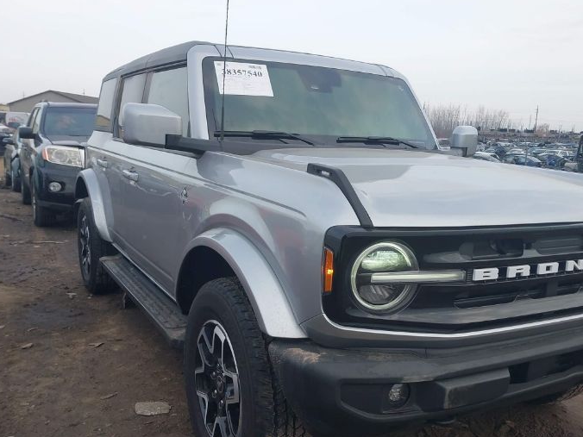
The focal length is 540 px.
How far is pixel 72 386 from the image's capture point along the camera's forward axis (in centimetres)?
343

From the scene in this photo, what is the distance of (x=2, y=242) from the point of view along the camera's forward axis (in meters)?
7.67

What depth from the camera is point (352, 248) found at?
5.86 feet

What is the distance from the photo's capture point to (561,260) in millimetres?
2067

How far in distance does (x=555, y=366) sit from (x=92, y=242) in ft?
12.9

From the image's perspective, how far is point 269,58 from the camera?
3.46m

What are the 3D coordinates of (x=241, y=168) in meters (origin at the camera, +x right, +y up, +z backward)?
(-0.23, 0.23, -2.50)

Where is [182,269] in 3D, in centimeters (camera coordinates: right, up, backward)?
(-57, -27, -285)

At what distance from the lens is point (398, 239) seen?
1839mm

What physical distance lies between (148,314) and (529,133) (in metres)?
37.4

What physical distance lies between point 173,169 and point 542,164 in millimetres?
19752

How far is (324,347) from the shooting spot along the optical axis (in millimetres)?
1899

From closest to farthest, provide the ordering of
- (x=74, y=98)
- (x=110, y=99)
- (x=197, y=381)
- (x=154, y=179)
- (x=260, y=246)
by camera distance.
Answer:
(x=260, y=246) < (x=197, y=381) < (x=154, y=179) < (x=110, y=99) < (x=74, y=98)

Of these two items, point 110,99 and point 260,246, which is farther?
point 110,99

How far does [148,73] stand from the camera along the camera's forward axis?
4.06 meters

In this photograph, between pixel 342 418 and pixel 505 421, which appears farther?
pixel 505 421

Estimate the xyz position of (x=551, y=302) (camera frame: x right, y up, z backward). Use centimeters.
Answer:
(102, -33, -209)

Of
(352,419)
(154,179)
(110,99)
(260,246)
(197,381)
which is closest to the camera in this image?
(352,419)

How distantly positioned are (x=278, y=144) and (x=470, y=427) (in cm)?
190

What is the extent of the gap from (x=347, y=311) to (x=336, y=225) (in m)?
0.29

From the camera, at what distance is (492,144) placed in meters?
30.6

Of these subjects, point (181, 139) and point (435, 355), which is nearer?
point (435, 355)

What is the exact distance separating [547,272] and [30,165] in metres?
9.08
